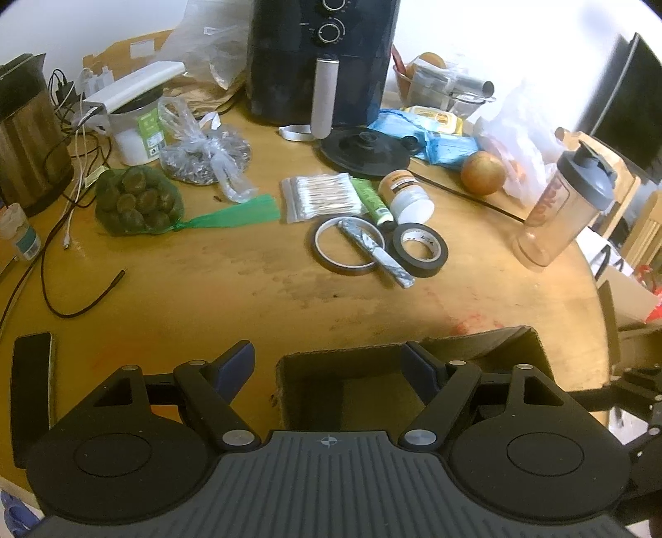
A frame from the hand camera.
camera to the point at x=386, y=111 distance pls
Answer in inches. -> 18
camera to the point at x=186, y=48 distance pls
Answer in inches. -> 16
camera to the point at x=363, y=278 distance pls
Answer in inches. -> 12
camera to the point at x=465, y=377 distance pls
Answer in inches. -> 3
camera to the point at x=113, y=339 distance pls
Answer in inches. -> 9
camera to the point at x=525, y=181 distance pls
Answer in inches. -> 15
